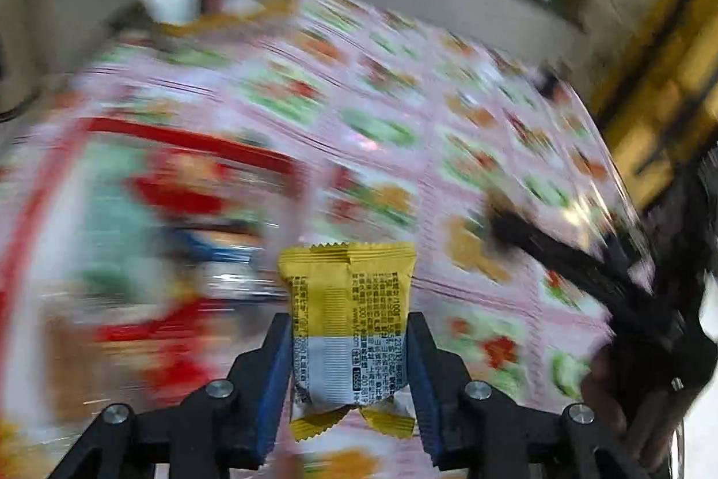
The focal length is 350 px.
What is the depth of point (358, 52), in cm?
47.1
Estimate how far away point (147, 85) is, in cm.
29.4
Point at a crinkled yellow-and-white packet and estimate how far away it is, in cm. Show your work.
Location: (348, 316)
Opposite edges: (347, 244), (351, 408)
Size in pixels = √((351 − 347)² + (408 − 244)²) = 164 px
True size ≈ 5.8 cm
Distance = focal length × true size / size in pixels = 350 × 5.8 / 164 = 12.4 cm
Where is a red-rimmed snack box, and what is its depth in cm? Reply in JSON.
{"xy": [80, 259], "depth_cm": 19.2}
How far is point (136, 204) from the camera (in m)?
0.214
